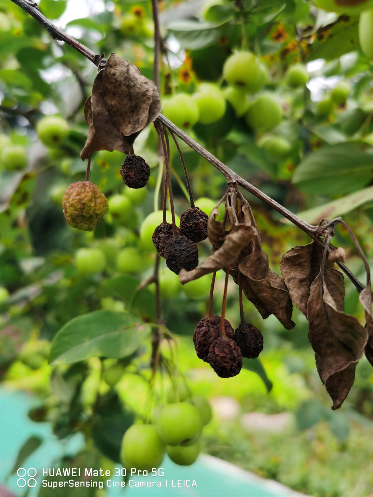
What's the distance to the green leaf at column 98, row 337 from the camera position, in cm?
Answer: Around 28.0 cm.
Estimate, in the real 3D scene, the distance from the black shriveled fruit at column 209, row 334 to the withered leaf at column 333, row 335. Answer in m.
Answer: Around 0.036 m.
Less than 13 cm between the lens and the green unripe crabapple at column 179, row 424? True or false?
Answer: False.
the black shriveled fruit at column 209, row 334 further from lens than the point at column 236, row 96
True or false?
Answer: False.
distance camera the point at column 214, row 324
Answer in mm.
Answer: Around 186 mm.
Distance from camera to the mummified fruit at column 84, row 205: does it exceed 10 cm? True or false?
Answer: True.
